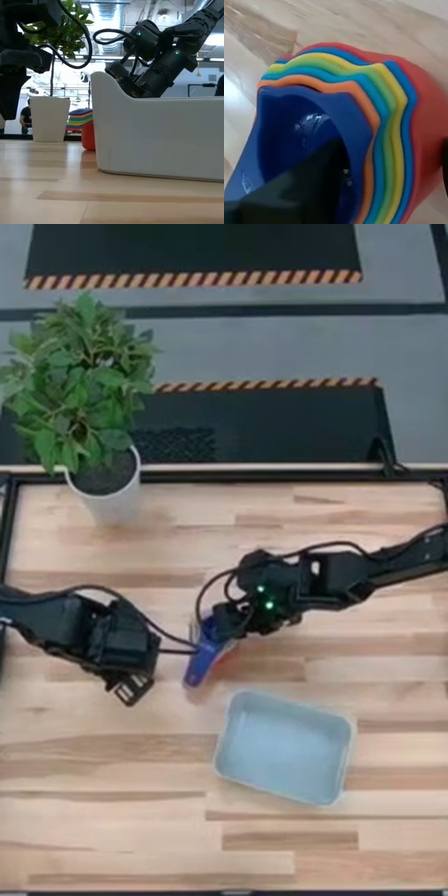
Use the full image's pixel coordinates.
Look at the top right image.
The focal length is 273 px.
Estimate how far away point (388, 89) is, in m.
0.092
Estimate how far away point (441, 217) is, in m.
0.127
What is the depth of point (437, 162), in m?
0.106
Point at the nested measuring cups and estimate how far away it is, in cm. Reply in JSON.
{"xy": [371, 132], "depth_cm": 8.6}
